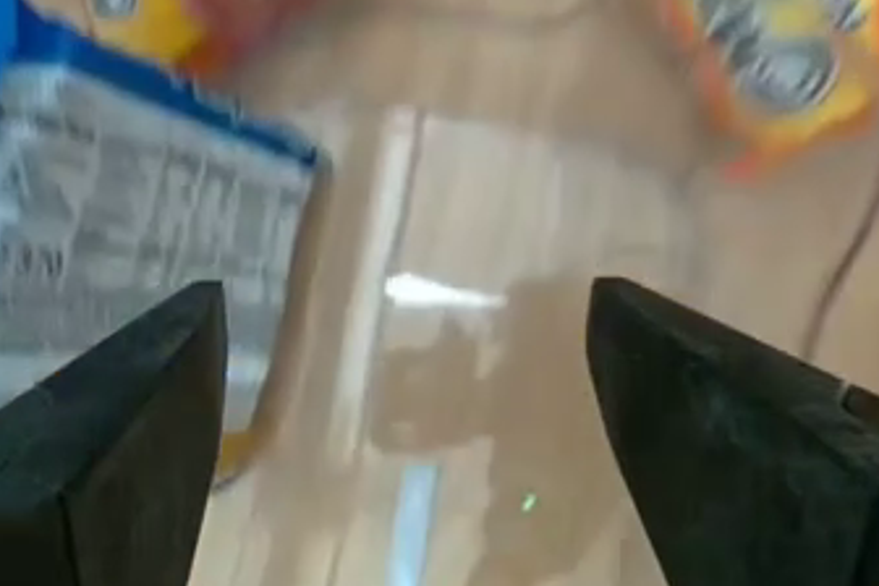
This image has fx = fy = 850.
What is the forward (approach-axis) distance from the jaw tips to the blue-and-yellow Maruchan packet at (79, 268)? 0.054 m
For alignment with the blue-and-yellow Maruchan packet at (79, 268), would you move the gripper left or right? left
